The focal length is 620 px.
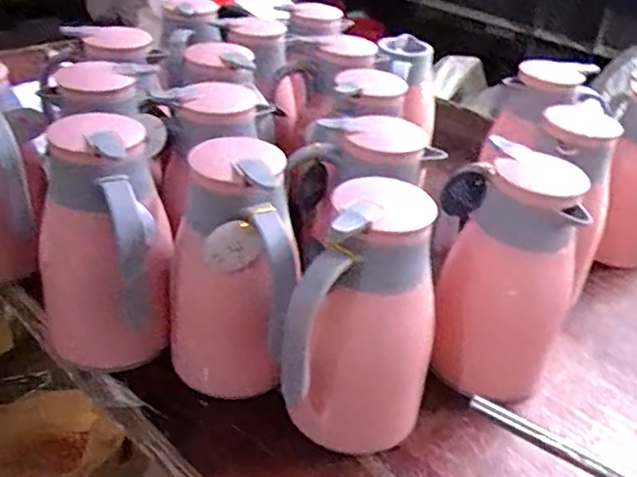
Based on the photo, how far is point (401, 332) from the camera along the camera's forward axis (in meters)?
0.557

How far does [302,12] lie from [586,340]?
25.65 inches

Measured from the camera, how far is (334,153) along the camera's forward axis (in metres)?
0.663

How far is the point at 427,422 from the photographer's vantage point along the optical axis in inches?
25.36

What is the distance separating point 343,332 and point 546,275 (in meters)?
0.223

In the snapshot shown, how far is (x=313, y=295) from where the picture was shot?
49.9 centimetres

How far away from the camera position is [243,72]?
791 mm

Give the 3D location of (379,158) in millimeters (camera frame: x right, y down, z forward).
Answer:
(62, -82, 635)

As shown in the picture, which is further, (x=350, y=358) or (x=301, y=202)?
(x=301, y=202)

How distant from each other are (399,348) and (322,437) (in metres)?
0.123

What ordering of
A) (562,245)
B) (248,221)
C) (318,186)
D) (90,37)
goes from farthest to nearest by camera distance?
(90,37)
(318,186)
(562,245)
(248,221)

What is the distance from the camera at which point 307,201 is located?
2.280 ft

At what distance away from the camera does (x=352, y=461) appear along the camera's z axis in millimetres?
600

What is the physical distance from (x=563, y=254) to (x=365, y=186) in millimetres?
218

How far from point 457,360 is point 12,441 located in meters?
1.064

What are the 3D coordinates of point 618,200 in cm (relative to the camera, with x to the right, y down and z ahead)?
(44.2, -5.6, 91.2)

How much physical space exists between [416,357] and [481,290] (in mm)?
114

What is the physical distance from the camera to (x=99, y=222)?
635 millimetres

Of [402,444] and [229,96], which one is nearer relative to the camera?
[402,444]

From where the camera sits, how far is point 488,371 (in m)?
0.667

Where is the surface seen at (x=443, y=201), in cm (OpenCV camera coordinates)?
(13.6, -4.0, 67.4)

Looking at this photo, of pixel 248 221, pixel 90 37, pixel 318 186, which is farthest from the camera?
pixel 90 37

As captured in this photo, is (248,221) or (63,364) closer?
(248,221)
